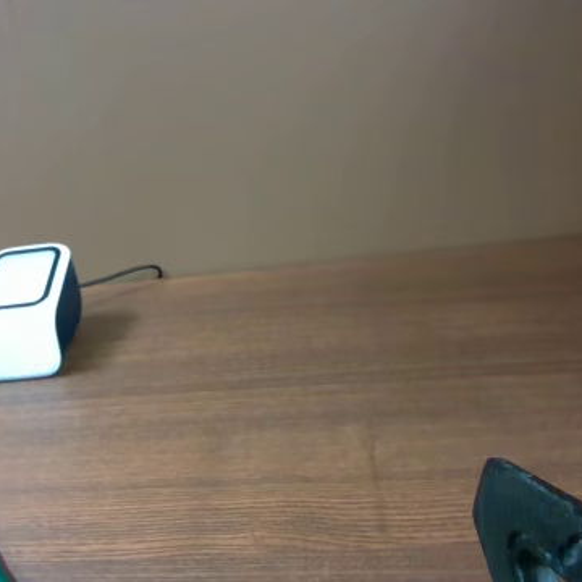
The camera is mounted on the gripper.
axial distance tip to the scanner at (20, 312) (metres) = 0.338
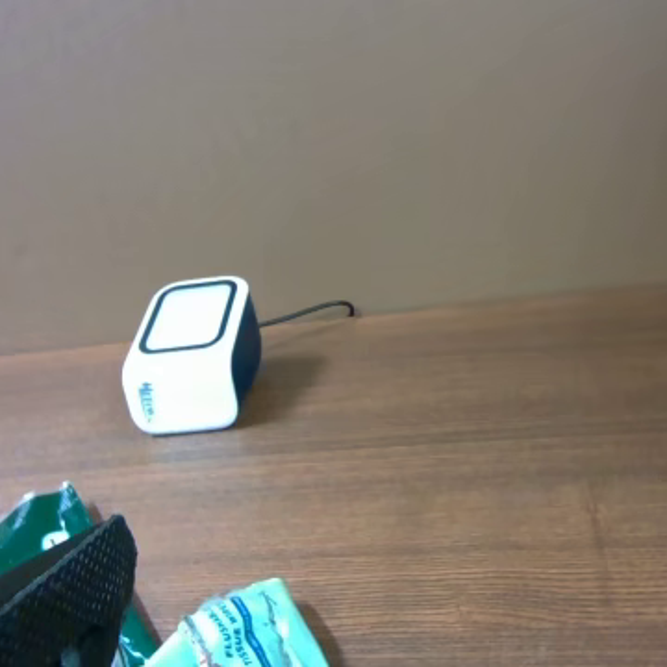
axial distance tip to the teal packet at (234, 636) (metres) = 0.103
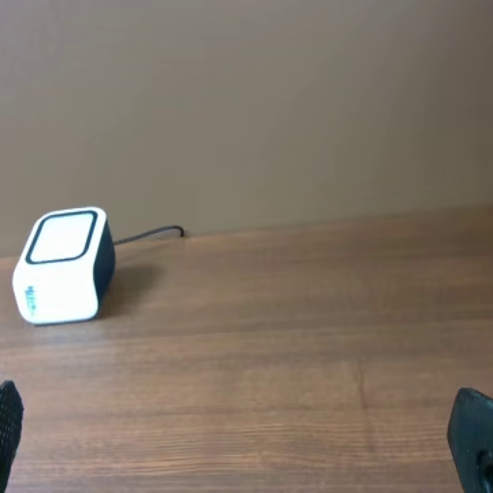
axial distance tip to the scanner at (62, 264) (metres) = 0.339
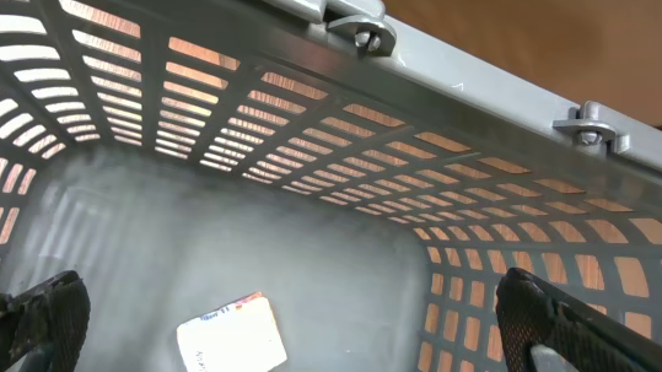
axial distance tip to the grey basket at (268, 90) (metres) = 0.088
